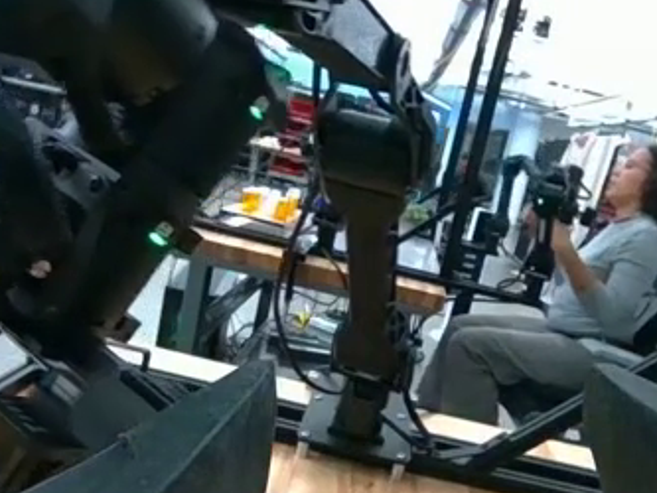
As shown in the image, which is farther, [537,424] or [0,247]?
[537,424]

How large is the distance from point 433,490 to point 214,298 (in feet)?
5.06

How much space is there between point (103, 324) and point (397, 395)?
1.832 ft

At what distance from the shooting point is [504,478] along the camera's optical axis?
2.237ft

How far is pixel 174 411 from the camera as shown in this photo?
0.273 ft

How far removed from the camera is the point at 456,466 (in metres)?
0.69

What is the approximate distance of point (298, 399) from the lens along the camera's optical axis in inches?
30.91

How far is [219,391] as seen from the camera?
91mm

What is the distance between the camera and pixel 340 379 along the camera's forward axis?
2.738ft

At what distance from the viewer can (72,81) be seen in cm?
20.4

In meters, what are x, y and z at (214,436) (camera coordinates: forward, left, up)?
(0.077, 0.014, -0.023)

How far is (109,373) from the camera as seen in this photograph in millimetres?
246

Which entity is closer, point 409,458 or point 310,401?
point 409,458

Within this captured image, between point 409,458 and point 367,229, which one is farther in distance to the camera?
point 409,458

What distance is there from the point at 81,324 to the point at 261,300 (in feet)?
8.23

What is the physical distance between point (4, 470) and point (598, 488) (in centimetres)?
66.8

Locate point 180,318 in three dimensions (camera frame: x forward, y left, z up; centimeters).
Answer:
(209.8, 47.2, -23.5)
